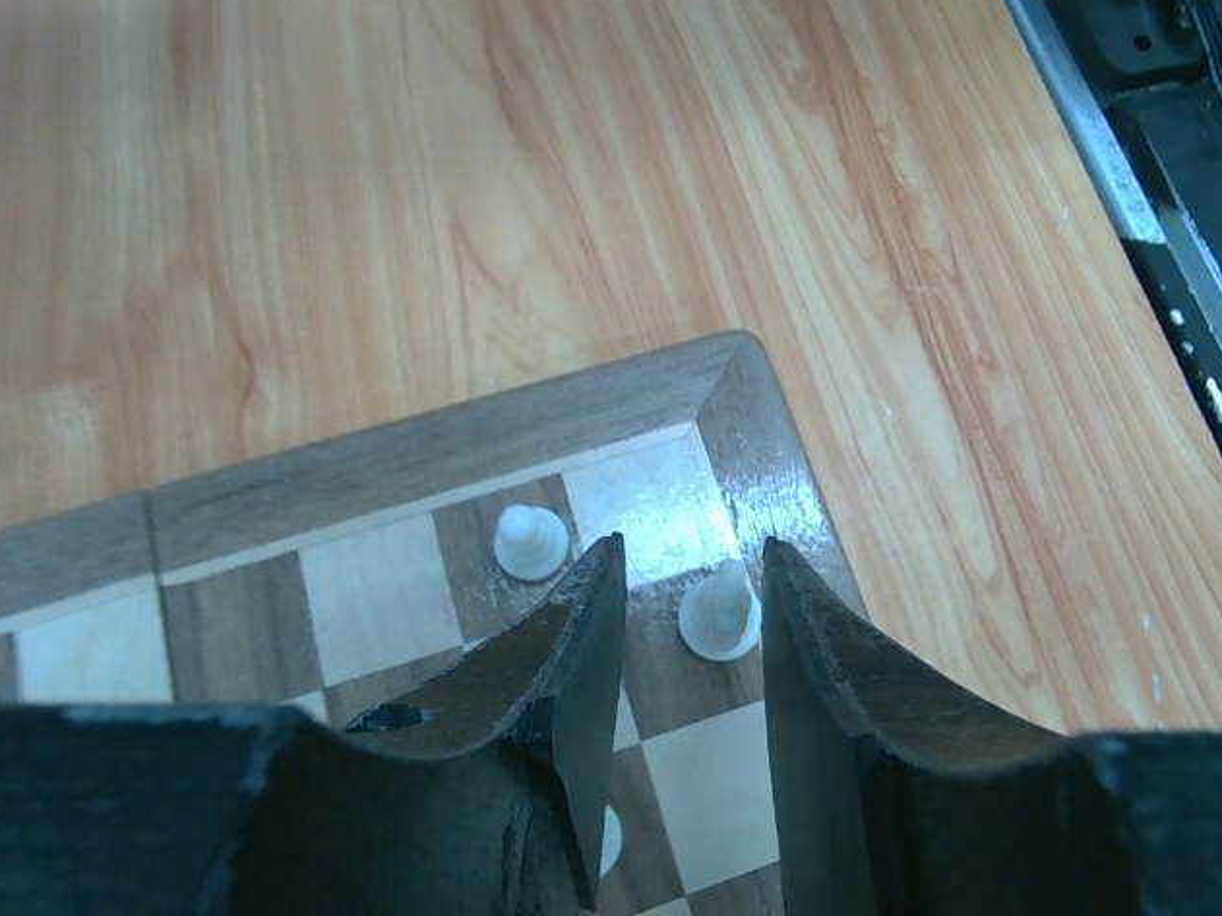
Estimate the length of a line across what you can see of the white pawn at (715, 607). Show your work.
Actual size ≈ 1.8 cm
Opposite edges: (701, 579), (740, 657)
Size in the image = √((740 - 701)² + (657 - 579)²) = 87 px
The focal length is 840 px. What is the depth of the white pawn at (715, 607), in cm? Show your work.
Depth = focal length × actual size / size in the image = 840 × 1.8 / 87 = 17.4 cm
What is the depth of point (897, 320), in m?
0.235
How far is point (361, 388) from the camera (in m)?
0.221
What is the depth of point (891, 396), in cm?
22.8
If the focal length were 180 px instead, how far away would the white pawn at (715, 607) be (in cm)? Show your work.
Depth = focal length × actual size / size in the image = 180 × 1.8 / 87 = 3.7 cm
